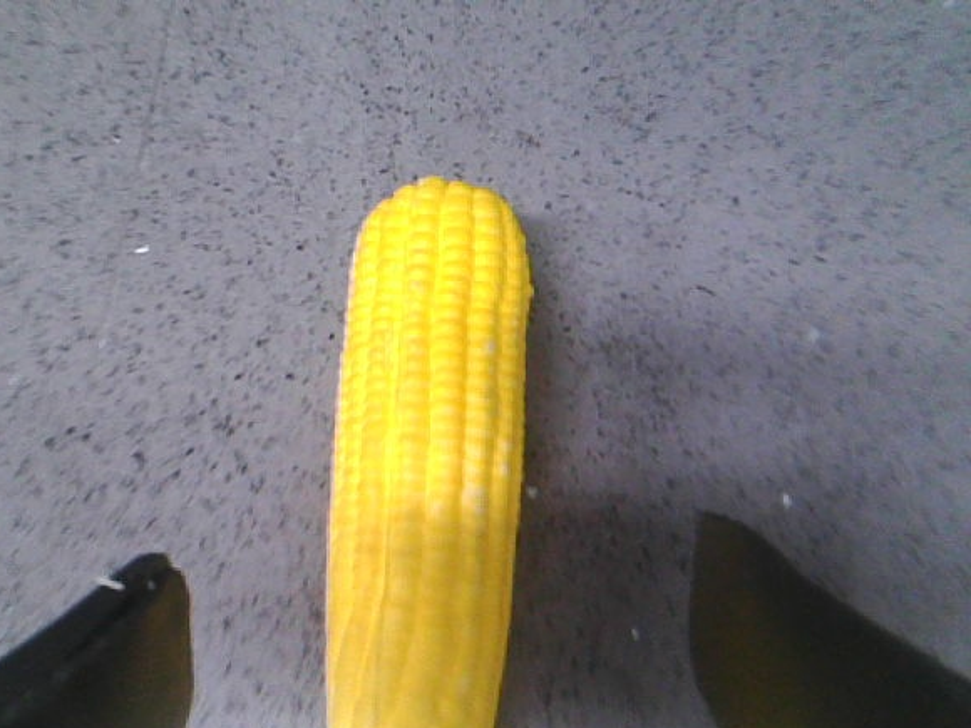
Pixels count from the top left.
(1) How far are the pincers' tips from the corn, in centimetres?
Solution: roughly 8.7 cm
